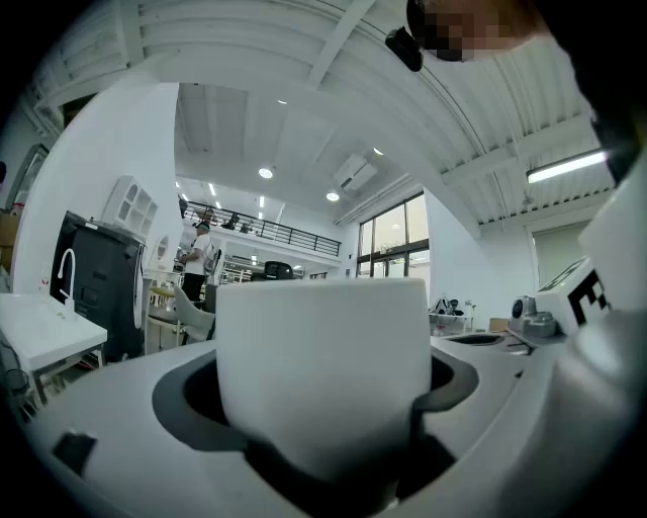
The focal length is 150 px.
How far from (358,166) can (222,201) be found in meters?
6.07

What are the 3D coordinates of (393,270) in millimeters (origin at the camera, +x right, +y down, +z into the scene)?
(2227, 330, 4713)

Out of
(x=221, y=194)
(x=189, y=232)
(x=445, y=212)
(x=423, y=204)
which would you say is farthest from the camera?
(x=221, y=194)

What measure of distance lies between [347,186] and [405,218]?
7.711 feet

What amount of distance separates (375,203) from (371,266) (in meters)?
2.35

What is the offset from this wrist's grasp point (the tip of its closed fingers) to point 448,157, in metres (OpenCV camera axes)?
(1.471, -1.294, 1.219)

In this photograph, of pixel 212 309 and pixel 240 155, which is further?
pixel 240 155

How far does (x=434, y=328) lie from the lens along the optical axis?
2582 millimetres

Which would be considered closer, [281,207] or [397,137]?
[397,137]

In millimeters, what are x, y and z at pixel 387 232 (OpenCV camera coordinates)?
(2258, -1023, 5245)

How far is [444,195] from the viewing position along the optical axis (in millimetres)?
1704

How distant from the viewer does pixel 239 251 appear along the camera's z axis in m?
5.85

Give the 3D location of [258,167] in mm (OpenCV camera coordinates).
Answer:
(-2771, -3870, 5488)

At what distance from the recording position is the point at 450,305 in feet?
7.96

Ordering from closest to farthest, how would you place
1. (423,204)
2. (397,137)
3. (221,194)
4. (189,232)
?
(397,137)
(423,204)
(189,232)
(221,194)

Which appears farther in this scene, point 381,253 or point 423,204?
point 381,253

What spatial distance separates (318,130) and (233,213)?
473.2 cm

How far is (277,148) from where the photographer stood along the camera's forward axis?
4.70 m

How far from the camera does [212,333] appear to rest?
0.90m

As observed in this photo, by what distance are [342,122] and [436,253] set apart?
3.52m

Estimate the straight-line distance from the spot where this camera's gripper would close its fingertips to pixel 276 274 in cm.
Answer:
133.3

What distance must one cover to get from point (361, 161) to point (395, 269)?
3.65 metres

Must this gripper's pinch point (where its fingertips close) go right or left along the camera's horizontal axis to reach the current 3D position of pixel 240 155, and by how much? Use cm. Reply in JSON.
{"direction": "left", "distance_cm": 337.3}

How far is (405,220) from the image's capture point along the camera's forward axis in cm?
459.7

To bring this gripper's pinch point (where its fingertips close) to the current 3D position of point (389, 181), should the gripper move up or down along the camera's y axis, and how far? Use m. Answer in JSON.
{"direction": "up", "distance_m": 2.761}

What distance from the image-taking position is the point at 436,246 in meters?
3.29

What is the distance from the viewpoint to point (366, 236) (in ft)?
20.47
